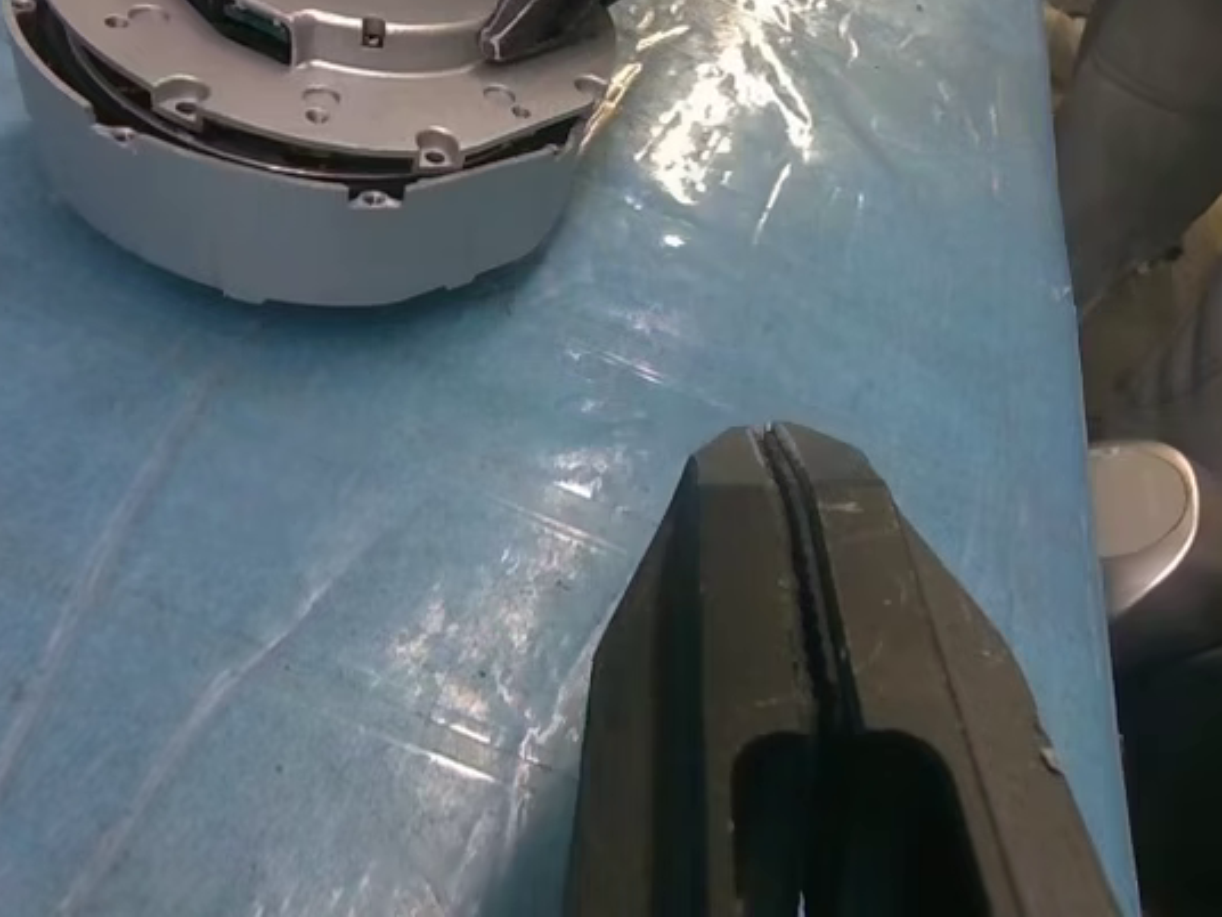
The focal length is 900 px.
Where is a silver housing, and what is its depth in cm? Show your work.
Position in the image: (265, 101)
Opposite edges: (18, 62), (600, 97)
Apparent span = √((600 - 18)² + (97 - 62)²) = 583 px
Physical span ≈ 8.1 cm
Distance = focal length × physical span / apparent span = 900 × 8.1 / 583 = 12.5 cm
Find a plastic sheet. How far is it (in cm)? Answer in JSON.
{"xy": [281, 569], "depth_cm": 11.7}
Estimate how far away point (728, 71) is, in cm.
23.7
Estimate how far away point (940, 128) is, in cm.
24.5
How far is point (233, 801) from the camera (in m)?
0.099
